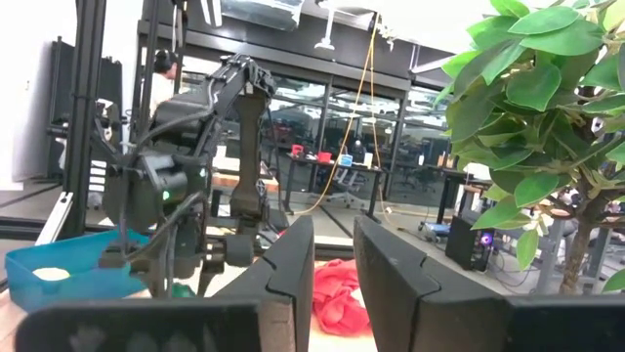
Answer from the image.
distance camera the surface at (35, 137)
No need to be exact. From the viewpoint of this photo, the surface at (35, 137) is 136 inches away.
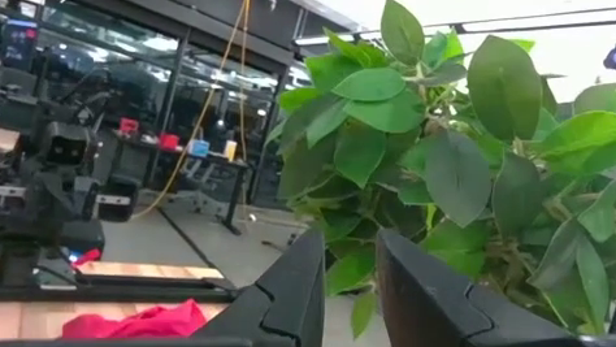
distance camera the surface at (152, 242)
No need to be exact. From the viewpoint of this photo, the surface at (152, 242) is 136 inches away.
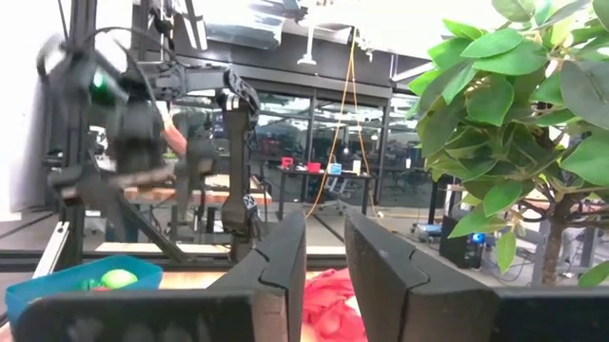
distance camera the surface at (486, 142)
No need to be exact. From the viewpoint of this photo, the surface at (486, 142) is 8 inches away.
